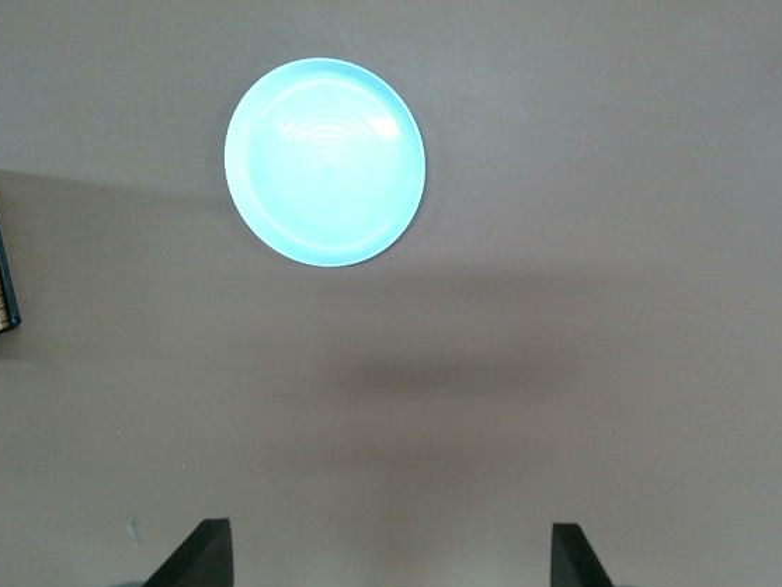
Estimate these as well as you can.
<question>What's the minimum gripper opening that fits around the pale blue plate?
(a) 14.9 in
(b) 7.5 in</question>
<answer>(b) 7.5 in</answer>
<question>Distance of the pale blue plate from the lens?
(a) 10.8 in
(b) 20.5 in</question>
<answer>(b) 20.5 in</answer>
